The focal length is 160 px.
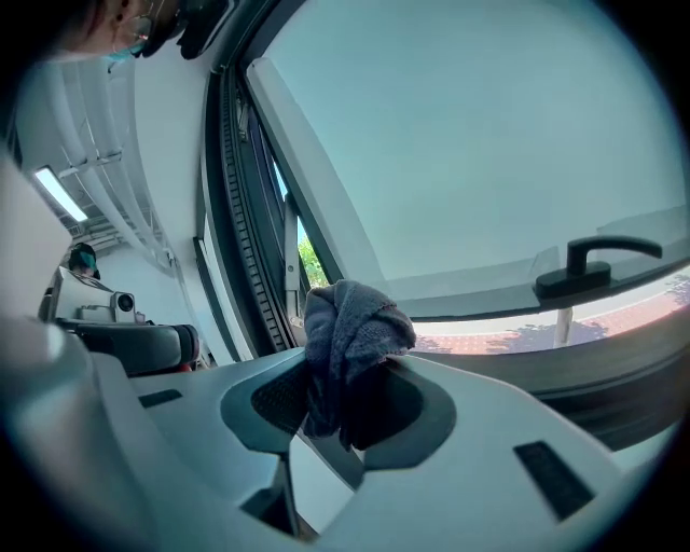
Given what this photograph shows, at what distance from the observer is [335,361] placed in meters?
0.078

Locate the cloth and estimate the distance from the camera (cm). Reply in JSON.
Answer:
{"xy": [355, 329], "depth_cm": 8.1}

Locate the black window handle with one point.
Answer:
[592,264]

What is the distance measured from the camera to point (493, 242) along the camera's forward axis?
0.563 feet

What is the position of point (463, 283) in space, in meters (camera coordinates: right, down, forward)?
(0.182, 0.017, 0.219)

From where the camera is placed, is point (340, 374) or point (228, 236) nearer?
point (340, 374)

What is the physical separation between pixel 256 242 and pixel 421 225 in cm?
25.9

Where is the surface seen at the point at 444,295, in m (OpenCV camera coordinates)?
(0.166, 0.040, 0.245)

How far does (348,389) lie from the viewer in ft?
0.243

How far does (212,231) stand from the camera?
0.231 metres

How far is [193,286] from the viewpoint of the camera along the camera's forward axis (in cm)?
200.8

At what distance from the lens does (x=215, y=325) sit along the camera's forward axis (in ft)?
6.854

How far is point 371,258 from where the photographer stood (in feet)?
1.002

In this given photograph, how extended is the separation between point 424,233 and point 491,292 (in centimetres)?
13.6

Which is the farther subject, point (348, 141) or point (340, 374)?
point (348, 141)

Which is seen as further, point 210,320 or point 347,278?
point 210,320

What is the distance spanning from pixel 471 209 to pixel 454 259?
7.5 centimetres

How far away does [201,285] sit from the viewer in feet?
6.766

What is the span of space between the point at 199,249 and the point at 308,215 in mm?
2017
